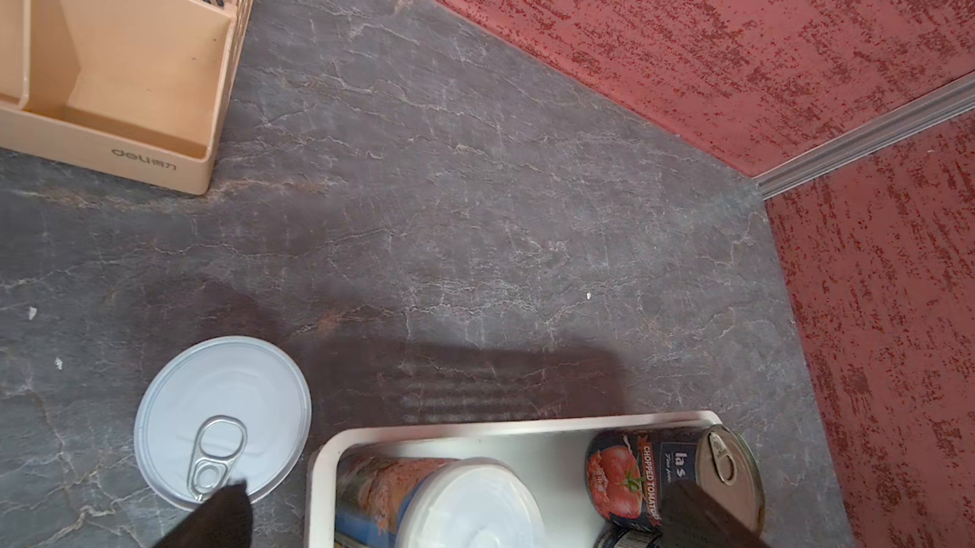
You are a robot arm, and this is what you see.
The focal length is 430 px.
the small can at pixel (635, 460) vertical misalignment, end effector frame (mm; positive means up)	-196
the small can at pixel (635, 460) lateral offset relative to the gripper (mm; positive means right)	+142
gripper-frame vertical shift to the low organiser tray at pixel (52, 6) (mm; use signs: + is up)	+99
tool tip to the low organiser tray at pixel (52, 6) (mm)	295
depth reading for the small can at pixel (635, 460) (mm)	337
